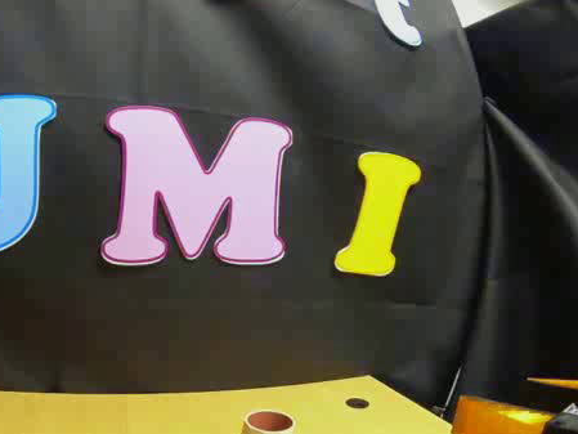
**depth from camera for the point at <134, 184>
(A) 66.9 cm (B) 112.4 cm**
A

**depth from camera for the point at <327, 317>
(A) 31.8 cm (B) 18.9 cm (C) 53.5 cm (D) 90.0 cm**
D

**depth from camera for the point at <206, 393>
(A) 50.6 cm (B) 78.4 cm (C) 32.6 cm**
B

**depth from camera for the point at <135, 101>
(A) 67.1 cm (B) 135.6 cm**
A

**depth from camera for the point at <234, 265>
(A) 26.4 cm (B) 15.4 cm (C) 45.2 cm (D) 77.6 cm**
D

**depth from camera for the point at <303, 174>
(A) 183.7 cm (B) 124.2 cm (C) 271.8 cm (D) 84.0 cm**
D

